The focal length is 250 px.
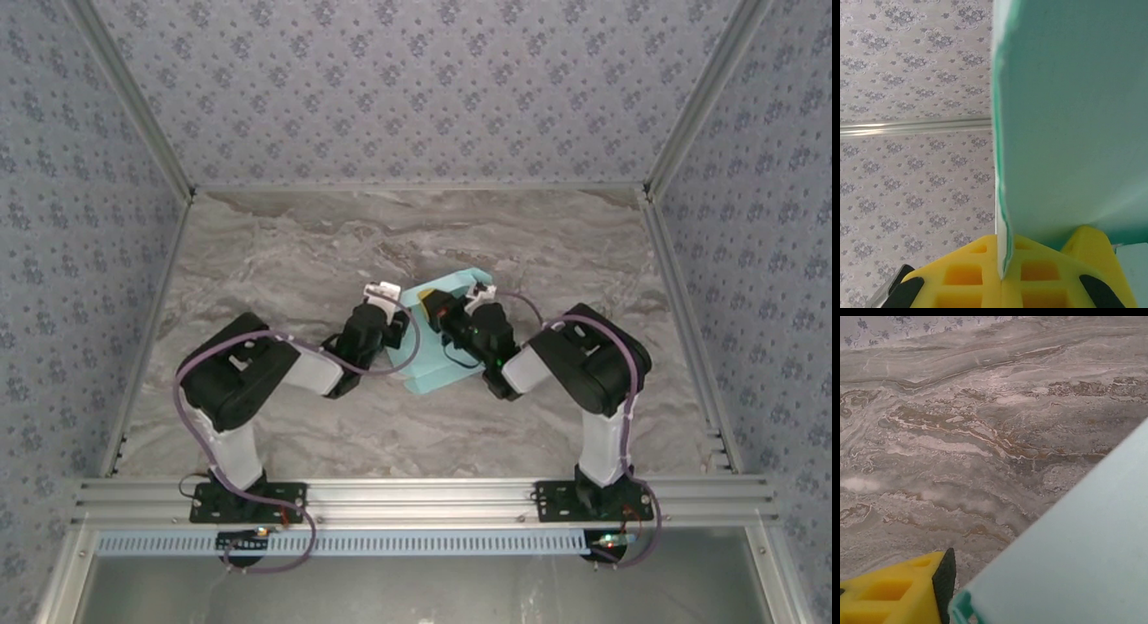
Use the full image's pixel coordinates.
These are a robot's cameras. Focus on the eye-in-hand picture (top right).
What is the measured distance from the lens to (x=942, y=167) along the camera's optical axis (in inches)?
29.60

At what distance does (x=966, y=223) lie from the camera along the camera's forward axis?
689mm

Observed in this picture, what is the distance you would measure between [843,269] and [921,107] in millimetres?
471

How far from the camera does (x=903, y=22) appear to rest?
18.40 inches

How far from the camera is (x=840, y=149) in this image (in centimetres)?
76.3

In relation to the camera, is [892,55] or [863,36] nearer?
[863,36]

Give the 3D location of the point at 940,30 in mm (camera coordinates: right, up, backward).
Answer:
(-105, 242, -490)

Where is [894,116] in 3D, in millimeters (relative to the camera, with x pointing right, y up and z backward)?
(-298, 113, -756)

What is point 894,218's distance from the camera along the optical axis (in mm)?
690

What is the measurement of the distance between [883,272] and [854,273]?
7.3cm

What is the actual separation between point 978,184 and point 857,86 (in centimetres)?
40.5

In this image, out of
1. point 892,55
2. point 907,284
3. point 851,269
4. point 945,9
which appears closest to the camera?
point 907,284

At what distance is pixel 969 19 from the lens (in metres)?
0.472

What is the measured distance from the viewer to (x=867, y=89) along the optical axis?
2.086 feet

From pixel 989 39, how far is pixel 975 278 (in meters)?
0.524

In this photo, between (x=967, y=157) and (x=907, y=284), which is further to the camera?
(x=967, y=157)

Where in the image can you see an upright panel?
(1093, 109)

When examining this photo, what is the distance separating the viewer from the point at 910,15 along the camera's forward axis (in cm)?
45.5
